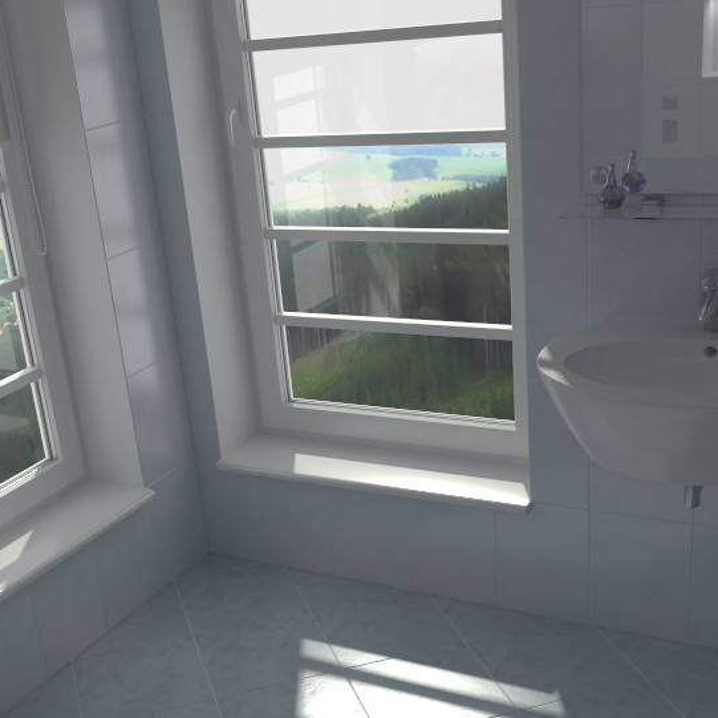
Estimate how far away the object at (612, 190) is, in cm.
251.6
